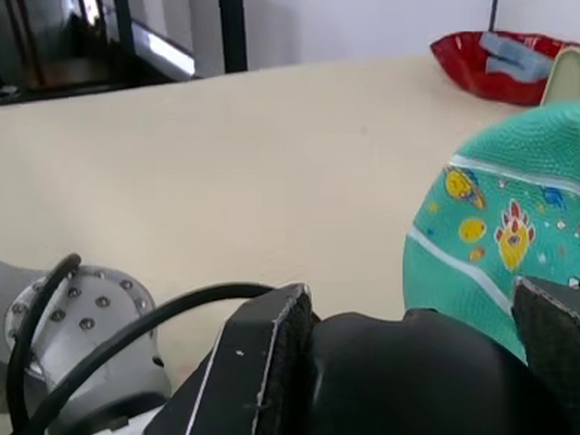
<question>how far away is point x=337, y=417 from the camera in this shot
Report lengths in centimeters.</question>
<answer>6.7 cm.</answer>
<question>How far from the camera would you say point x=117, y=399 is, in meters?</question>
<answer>0.214 m.</answer>
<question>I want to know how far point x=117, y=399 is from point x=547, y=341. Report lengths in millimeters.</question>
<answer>177 mm.</answer>
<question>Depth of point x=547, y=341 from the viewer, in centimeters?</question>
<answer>7.6 cm.</answer>
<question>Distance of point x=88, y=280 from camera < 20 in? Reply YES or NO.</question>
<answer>YES.</answer>
